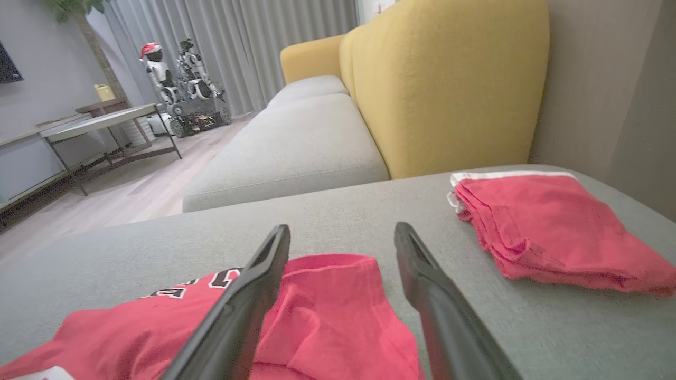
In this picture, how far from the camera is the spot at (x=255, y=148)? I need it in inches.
Approx. 31.9 in.
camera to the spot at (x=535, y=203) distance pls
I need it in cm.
Approx. 26.8 cm.
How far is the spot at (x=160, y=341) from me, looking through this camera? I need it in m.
Approx. 0.181 m.
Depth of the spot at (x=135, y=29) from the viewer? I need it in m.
Approx. 3.138 m.
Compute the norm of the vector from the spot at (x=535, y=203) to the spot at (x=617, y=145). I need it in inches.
Approx. 12.8 in.
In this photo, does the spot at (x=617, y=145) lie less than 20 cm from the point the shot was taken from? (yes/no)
No.
